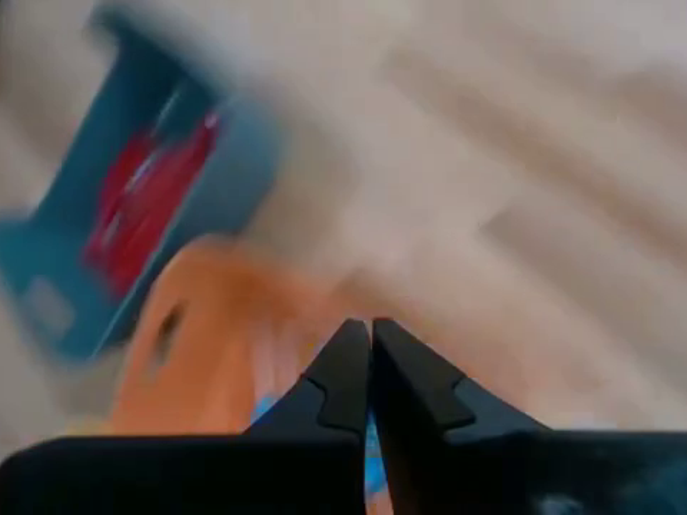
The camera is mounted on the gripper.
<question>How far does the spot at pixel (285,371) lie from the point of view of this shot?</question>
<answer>About 30 centimeters</answer>
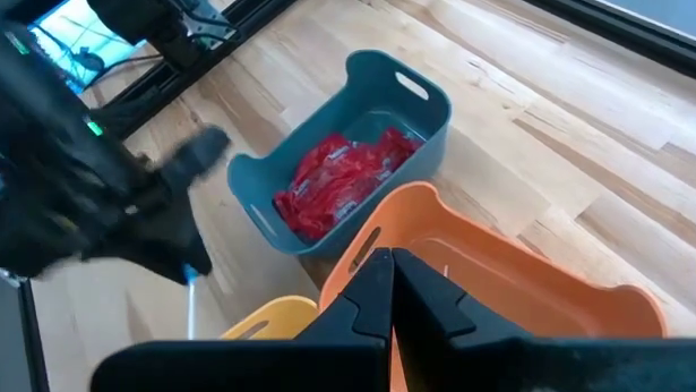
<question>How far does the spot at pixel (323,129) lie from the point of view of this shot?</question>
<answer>About 42 centimeters</answer>
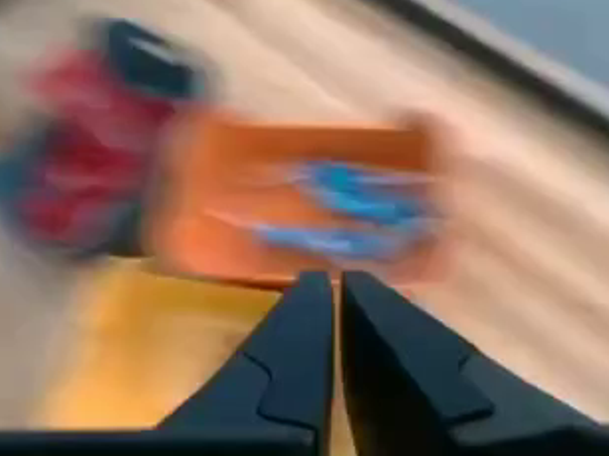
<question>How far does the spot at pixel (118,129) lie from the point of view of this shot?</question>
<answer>About 57 centimeters</answer>
